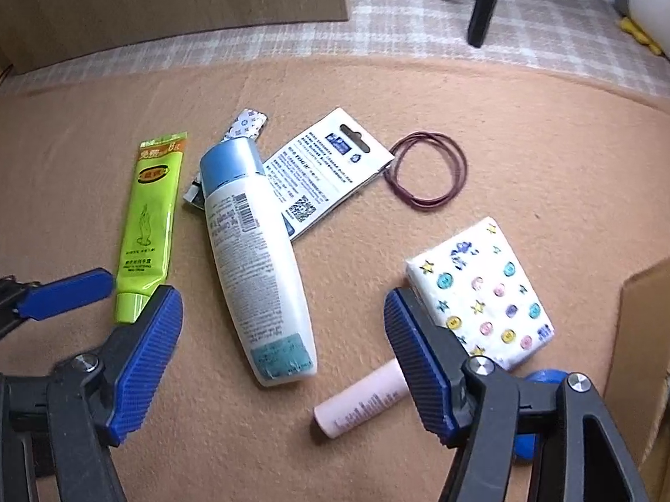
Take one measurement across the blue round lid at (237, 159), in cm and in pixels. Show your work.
Actual size ≈ 3.9 cm
Opposite edges: (201, 175), (258, 151)
Size in pixels = sqrt((258 - 201)^2 + (175 - 151)^2) = 62 px
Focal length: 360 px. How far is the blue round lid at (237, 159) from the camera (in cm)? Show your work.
Depth = focal length * actual size / size in pixels = 360 * 3.9 / 62 = 22.6 cm
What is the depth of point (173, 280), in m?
0.232
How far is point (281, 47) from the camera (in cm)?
30.2
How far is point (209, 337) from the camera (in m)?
0.209
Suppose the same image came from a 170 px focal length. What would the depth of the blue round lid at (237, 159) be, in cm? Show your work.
Depth = focal length * actual size / size in pixels = 170 * 3.9 / 62 = 10.7 cm
